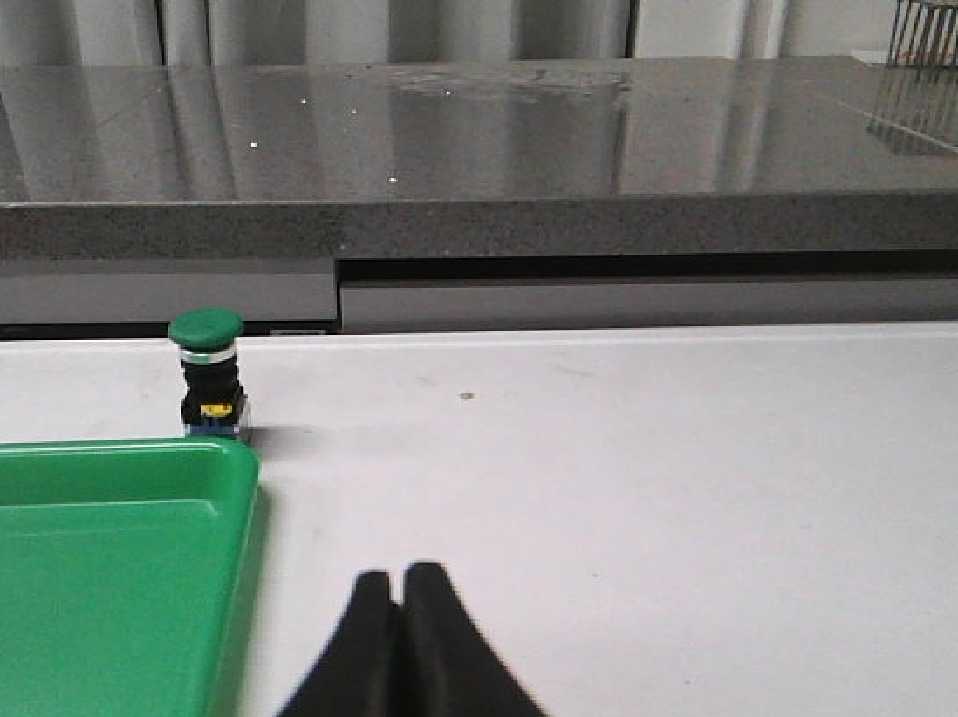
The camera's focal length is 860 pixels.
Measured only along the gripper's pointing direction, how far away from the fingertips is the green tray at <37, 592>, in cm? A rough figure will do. The green tray at <37, 592>: 22 centimetres.
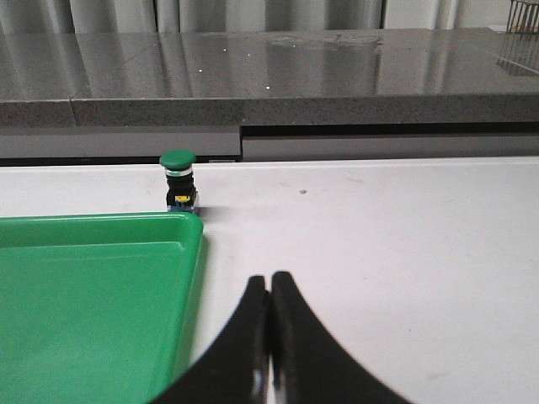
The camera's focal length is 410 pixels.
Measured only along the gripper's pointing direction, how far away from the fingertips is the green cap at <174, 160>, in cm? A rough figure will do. The green cap at <174, 160>: 32 centimetres.
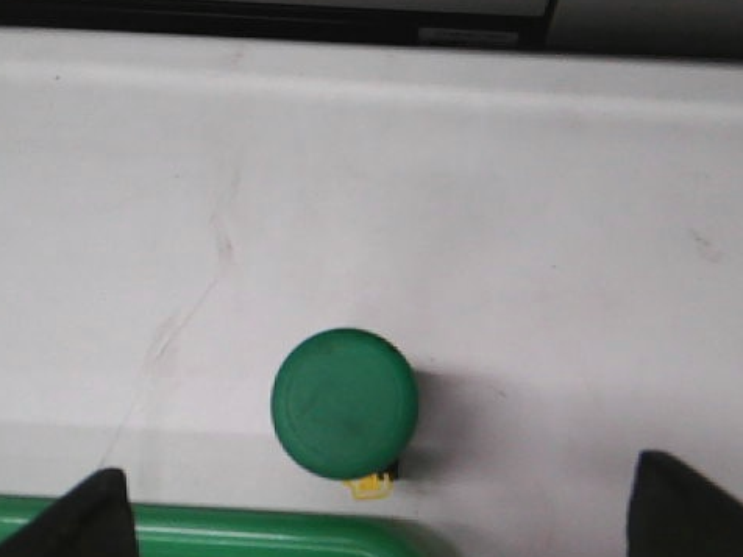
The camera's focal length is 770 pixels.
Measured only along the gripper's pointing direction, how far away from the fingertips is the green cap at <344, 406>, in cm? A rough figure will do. The green cap at <344, 406>: 8 centimetres.
